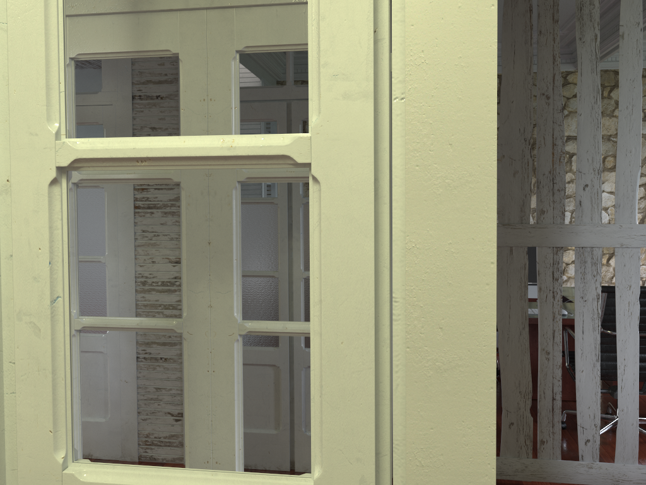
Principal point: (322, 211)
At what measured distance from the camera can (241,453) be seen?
1618 mm

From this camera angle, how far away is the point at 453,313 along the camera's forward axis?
63cm

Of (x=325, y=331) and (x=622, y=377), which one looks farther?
(x=622, y=377)

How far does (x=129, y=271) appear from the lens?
3.25 m

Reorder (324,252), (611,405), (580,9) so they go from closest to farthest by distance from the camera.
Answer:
(324,252), (580,9), (611,405)

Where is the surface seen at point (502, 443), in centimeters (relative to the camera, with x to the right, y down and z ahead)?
(96, 124, 300)

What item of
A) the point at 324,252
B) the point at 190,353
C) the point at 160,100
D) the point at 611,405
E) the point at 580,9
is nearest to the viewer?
the point at 324,252

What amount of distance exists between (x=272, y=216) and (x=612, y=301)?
6.65 ft

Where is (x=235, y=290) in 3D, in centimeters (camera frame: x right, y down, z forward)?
(-25, 23, 160)

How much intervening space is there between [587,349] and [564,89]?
3.47 m

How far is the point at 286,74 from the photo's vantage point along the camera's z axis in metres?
3.09

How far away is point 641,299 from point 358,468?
3.10 m

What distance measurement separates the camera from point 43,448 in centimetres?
75

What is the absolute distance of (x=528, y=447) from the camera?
298 cm

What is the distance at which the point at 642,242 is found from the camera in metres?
2.86

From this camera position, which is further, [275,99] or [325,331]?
[275,99]

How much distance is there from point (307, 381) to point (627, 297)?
175 centimetres

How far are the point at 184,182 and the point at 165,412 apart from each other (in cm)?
213

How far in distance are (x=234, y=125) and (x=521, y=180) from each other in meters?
1.88

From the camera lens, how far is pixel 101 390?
10.9 ft

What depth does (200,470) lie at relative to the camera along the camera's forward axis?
74 centimetres

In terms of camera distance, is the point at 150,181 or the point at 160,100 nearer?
the point at 150,181

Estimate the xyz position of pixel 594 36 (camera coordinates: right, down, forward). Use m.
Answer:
(1.40, -0.90, 2.87)
